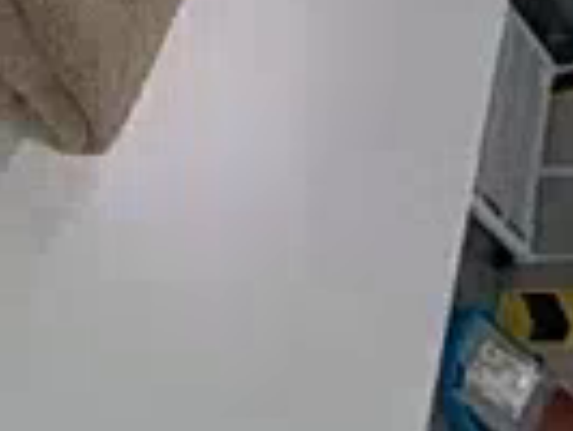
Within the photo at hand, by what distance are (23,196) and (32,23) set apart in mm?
60

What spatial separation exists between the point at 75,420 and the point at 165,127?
0.106 metres

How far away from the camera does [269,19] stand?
0.384 m

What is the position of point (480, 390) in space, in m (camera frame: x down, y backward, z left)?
(0.349, -2.001, -0.388)

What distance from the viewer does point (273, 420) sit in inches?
14.50

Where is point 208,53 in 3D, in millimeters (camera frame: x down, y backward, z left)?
(-63, -355, 30)

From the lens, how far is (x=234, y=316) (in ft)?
1.168

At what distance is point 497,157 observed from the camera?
2.172 meters

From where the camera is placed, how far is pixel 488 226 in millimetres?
2145

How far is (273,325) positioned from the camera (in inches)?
14.68

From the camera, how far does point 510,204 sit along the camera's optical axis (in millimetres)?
2201

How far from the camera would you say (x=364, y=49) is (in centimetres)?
43.5

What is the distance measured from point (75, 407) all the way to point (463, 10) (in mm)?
319

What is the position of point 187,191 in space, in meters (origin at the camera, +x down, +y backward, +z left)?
(-0.009, -0.341, 0.037)

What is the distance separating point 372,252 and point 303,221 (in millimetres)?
49

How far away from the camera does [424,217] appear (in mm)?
461
